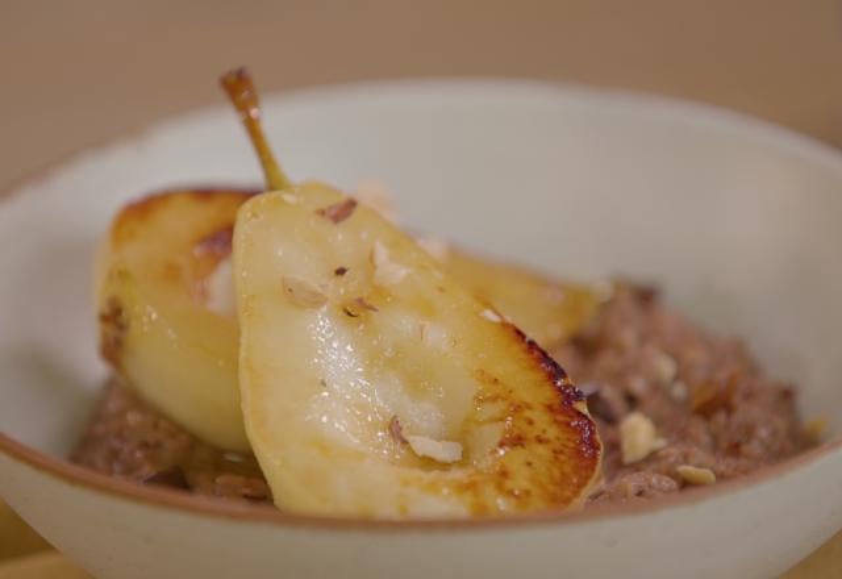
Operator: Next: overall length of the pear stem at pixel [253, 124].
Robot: 2.5 cm.
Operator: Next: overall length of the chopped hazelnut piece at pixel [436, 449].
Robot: 1.0 cm.
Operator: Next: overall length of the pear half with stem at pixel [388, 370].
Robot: 9.6 cm.
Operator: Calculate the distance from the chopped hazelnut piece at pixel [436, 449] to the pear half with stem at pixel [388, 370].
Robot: 2.0 cm.
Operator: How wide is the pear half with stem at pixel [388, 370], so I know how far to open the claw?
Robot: 5.0 cm.
